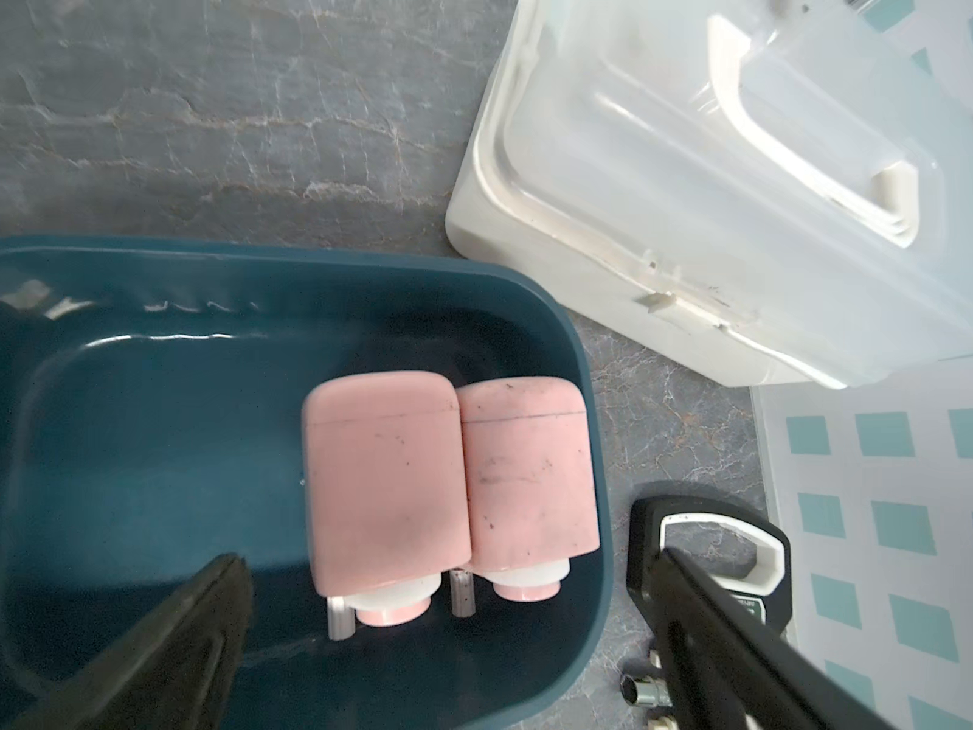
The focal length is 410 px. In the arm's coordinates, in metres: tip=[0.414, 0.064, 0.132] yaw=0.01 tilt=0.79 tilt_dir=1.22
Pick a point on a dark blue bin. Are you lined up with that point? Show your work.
Dark blue bin: pixel (59, 284)
Where the gripper would land if lowered straight down: (404, 554)
Offset right in the image ≈ -0.119 m
Offset up in the image ≈ 0.081 m
Image right, in the arm's axes = (cos(yaw), sin(yaw)) = (cos(0.01), sin(0.01)) = (1.000, 0.010)
Image up, in the arm's axes = (-sin(yaw), cos(yaw)) = (-0.010, 1.000)
Move = offset right × image right + offset up × image up = -0.119 × (1.000, 0.010) + 0.081 × (-0.010, 1.000) = (-0.120, 0.080) m
New position = tip + move = (0.414, 0.064) + (-0.120, 0.080) = (0.294, 0.144) m
Length of the move = √((-0.120)² + 0.080²) = 0.144 m
Lined up (within 0.02 m)? 0.144 ≥ 0.02, so no
